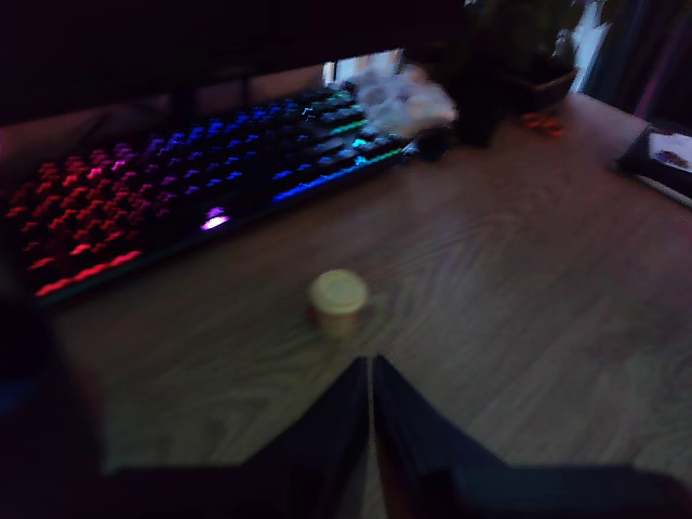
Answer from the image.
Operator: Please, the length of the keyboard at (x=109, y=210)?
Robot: 33.5 centimeters
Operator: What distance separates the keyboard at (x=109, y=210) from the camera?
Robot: 35.9 centimeters
